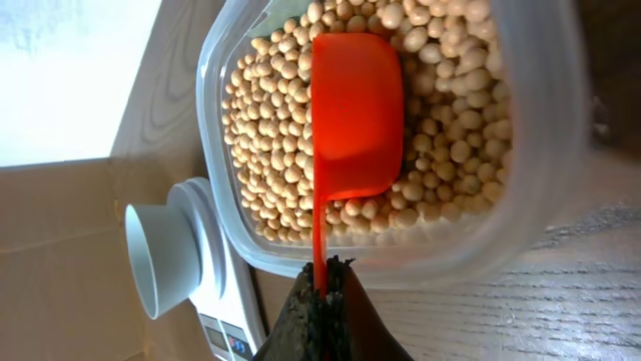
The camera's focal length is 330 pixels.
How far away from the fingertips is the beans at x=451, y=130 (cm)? Estimated at 6.7 centimeters.
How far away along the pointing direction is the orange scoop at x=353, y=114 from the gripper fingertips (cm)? About 3.0 centimeters along the axis.
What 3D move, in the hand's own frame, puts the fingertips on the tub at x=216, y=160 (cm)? 5.5 centimeters left, 0.7 centimeters up and 9.2 centimeters forward in the gripper frame.
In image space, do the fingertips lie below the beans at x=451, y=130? Yes.
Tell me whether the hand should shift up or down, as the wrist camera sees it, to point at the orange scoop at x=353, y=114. Should be up.
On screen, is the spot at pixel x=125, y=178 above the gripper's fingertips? Yes.
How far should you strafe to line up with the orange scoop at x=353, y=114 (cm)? Maybe 1.1 centimeters right.
